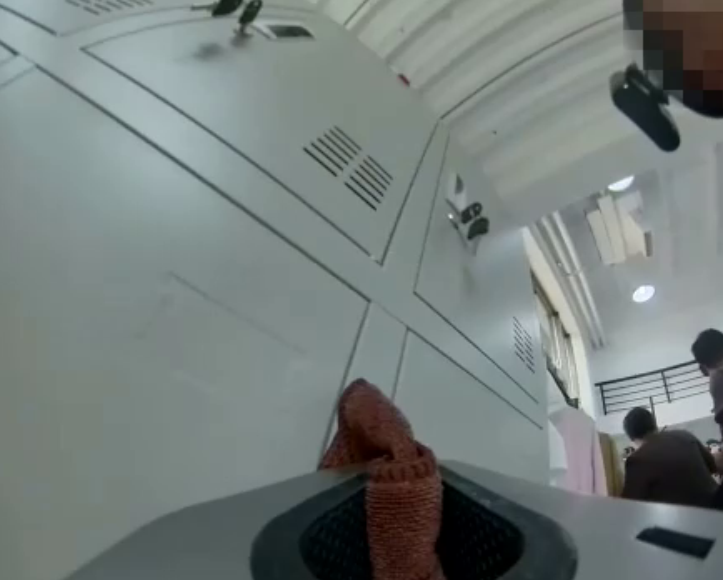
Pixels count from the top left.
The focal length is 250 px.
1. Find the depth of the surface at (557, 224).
327.7 centimetres
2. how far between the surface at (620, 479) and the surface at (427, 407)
166.5 centimetres
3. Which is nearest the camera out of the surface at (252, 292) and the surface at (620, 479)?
the surface at (252, 292)
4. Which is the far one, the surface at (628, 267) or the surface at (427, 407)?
the surface at (628, 267)
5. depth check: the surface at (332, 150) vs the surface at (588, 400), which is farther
the surface at (588, 400)
